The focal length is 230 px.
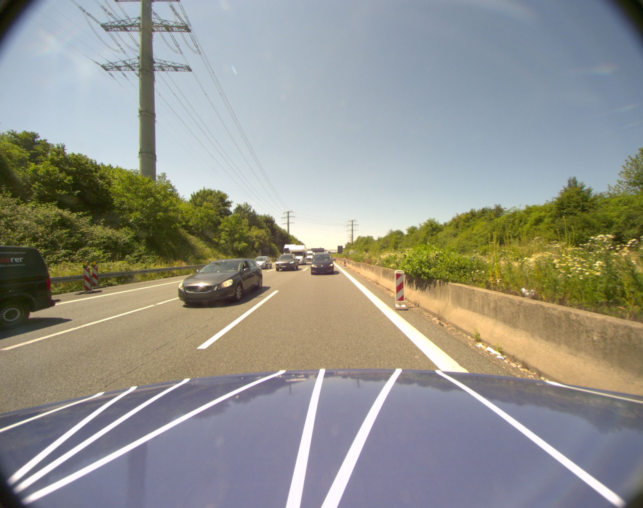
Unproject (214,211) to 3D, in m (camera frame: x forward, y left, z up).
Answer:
(39.66, 18.98, 7.83)

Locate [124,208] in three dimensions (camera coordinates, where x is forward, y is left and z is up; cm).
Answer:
(2251, 1978, 481)

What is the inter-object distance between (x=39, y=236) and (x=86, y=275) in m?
4.26

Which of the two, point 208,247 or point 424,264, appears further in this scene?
point 208,247

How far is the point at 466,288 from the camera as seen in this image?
483 cm

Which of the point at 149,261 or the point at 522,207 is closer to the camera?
the point at 149,261

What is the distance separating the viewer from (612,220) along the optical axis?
813 inches

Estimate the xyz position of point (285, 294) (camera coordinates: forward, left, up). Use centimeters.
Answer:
(955, 157, -160)

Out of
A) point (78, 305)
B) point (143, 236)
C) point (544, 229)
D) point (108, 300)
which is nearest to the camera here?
point (78, 305)

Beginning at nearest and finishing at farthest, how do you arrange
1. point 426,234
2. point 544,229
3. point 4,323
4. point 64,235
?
point 4,323 < point 64,235 < point 544,229 < point 426,234

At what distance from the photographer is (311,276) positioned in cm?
1690

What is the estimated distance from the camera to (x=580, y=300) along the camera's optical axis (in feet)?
8.98

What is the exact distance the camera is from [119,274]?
1424 cm

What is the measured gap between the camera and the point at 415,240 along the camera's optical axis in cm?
6841

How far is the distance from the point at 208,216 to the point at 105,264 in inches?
907

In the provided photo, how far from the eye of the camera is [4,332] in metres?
5.02

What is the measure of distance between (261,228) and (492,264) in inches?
2620

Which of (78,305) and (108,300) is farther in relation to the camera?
(108,300)

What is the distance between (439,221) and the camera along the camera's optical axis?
209ft

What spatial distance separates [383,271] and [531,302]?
6982 mm

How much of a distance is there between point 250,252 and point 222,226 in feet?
39.1

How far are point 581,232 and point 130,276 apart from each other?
38658mm

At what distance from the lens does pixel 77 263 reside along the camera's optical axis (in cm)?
1460
